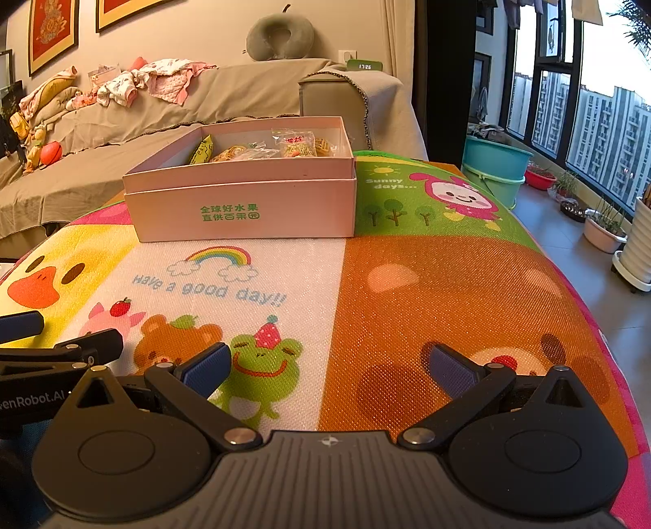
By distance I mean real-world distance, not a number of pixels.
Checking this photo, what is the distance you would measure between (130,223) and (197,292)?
0.167 metres

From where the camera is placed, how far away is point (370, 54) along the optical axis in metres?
1.155

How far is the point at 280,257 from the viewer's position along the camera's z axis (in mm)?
221

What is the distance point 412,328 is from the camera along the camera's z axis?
16.6 cm

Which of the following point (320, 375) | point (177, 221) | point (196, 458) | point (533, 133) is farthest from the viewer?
point (533, 133)

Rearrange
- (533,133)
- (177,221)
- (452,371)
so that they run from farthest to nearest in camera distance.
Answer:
1. (533,133)
2. (177,221)
3. (452,371)

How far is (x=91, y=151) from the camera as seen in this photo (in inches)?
43.59

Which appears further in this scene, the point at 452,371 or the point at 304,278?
the point at 304,278

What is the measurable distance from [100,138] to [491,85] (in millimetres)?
3867

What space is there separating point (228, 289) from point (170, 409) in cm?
13.3

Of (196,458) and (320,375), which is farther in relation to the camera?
(320,375)

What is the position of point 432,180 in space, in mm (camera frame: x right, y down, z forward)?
(119, -112, 327)

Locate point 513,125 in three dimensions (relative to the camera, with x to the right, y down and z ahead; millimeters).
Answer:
(2180, -1792, 2805)

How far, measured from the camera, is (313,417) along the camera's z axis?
0.127 m

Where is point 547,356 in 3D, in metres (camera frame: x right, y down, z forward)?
(0.122, 0.045, 0.134)

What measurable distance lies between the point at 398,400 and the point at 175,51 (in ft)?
5.926

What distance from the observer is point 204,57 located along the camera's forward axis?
114.1cm

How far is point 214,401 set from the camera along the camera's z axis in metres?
0.130

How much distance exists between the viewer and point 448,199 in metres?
0.286

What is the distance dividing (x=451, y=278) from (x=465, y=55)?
3.764 ft

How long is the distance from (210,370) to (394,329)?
0.334 ft

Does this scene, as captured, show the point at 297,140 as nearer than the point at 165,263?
No

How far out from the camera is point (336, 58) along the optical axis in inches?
46.33
